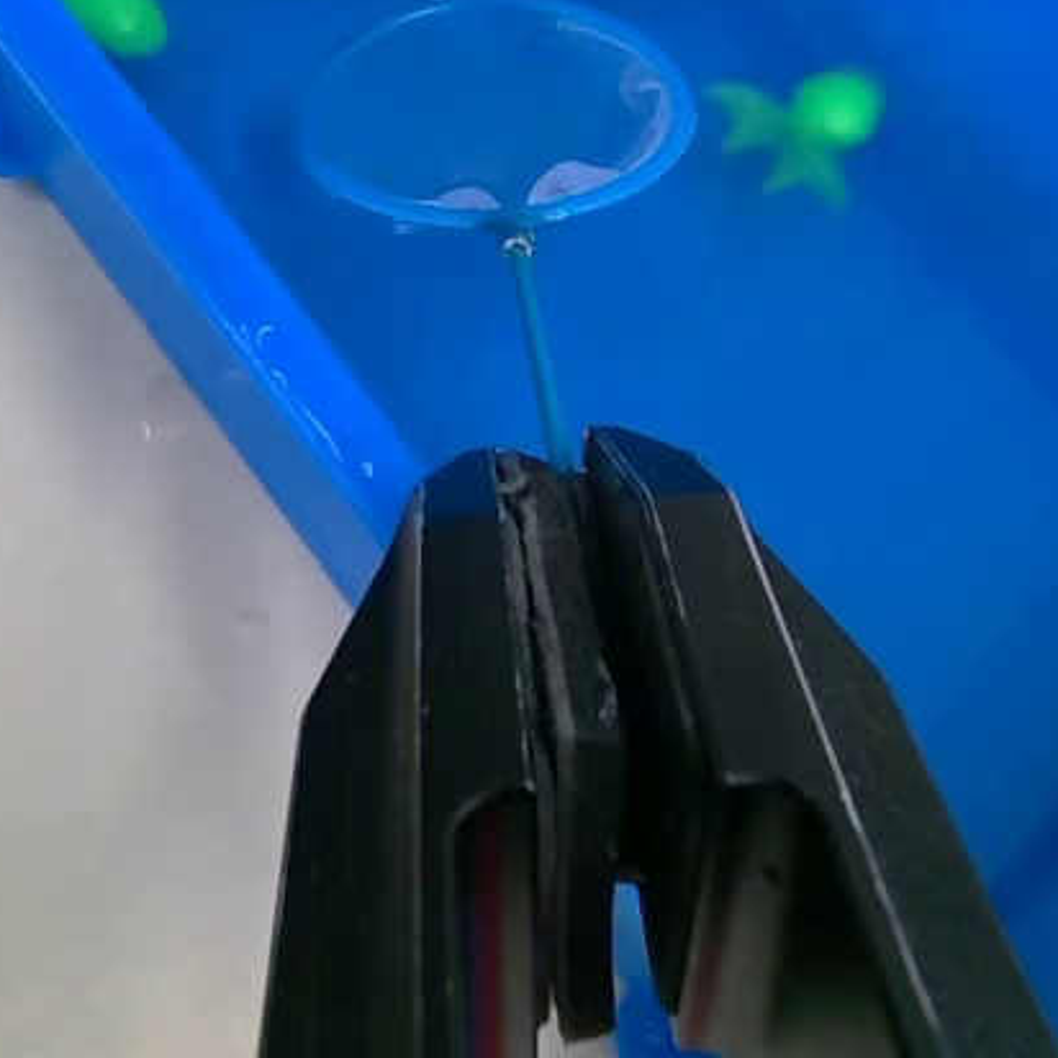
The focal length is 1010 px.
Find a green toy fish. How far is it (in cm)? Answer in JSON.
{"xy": [830, 119], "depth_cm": 20.6}
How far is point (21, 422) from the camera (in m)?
0.177
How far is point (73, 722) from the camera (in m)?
0.162
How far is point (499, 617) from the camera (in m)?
0.064
